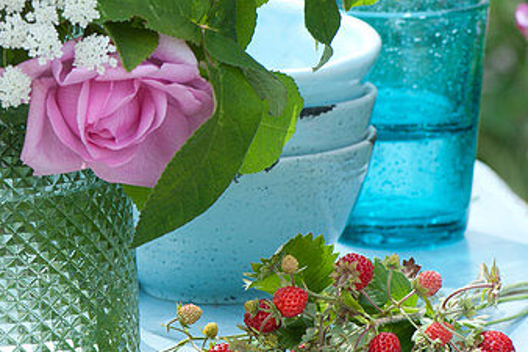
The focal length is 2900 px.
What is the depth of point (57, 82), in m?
1.101
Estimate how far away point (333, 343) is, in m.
1.183
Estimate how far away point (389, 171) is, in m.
1.375
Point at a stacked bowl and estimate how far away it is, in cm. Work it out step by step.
Pixel: (288, 180)
Edge pixels: (196, 301), (367, 22)
Size in pixels = √((367 − 196)² + (301 − 22)²) = 327 px
True size ≈ 14.4 cm
Distance from the camera = focal length × true size ÷ size in pixels = 2900 × 14.4 ÷ 327 = 127.7 cm
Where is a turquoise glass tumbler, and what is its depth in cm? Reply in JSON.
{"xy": [424, 125], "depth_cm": 138.2}
